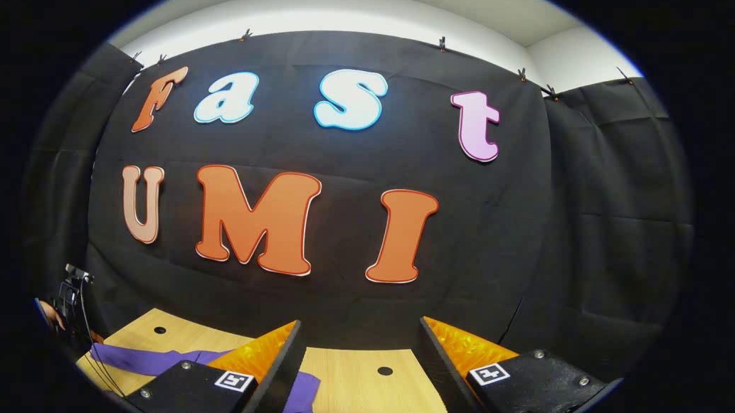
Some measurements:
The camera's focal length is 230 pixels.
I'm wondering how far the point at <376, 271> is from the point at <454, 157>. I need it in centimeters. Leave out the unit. 42.6
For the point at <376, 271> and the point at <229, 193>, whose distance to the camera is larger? point at <376, 271>
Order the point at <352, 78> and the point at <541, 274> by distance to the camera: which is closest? point at <352, 78>
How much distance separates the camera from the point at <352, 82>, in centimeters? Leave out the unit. 56.1
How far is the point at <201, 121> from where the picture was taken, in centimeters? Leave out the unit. 50.8
